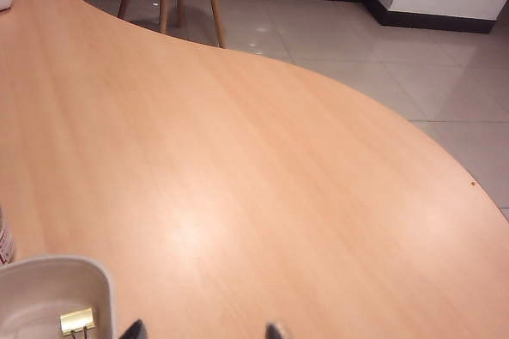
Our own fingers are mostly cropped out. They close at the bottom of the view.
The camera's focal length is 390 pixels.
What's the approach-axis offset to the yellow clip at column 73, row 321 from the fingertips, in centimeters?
Looks like 15.4cm.
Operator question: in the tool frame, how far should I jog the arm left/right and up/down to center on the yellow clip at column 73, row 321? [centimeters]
Go 13.4cm to the left and 19.3cm down.
